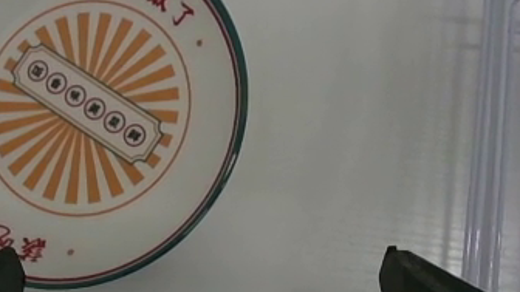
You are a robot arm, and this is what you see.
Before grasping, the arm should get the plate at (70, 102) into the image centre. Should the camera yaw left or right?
left

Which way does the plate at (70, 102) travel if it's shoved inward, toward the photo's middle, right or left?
right

